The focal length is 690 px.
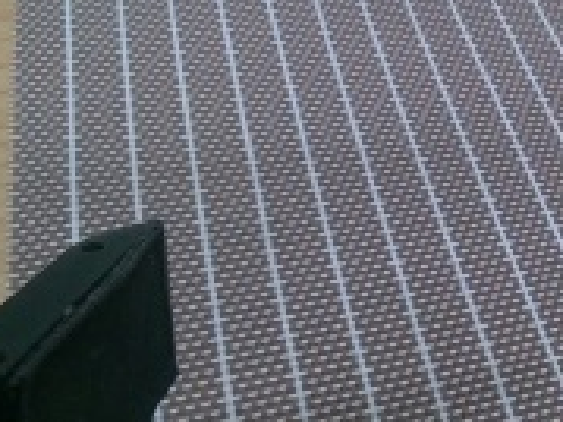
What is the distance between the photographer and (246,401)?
12.9 cm

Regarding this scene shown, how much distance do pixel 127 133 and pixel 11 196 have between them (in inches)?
1.09

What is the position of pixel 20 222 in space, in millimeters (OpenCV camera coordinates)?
(-53, 2, 151)

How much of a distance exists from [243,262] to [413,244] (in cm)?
3.6

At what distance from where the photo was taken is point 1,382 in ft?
0.213

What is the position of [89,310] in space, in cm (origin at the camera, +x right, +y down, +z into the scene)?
(-2.0, 1.1, 7.7)

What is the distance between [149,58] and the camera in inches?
6.95

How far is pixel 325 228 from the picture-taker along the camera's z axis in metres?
0.149

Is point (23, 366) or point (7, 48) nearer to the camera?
point (23, 366)

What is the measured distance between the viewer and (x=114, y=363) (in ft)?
0.268

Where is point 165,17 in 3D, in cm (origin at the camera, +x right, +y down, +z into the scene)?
(-2.9, -5.0, 18.5)

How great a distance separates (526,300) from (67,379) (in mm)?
98

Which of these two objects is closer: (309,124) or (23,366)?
(23,366)

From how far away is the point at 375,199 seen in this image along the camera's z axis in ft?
0.501

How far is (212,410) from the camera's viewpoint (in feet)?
0.419

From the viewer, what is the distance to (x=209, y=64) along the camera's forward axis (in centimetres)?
17.6

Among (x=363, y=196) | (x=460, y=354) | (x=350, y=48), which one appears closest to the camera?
(x=460, y=354)

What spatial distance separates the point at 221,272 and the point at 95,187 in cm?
3.5

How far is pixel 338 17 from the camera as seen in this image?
0.185m

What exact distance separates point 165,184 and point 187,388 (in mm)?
47

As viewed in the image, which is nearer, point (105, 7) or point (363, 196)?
point (363, 196)

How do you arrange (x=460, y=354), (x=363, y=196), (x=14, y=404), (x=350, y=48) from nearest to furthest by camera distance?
(x=14, y=404), (x=460, y=354), (x=363, y=196), (x=350, y=48)
